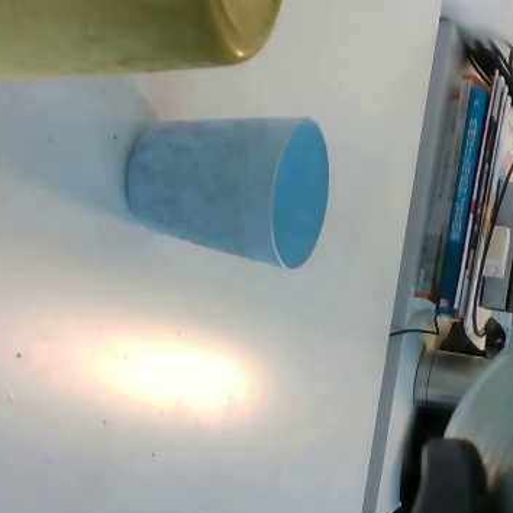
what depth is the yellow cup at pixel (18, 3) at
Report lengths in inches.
9.1in.

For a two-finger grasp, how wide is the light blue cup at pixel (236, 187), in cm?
6.5cm.

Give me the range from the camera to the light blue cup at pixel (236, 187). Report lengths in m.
0.421m.

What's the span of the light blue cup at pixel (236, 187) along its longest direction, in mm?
107mm.

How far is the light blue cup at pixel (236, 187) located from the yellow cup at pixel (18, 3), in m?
0.192m.

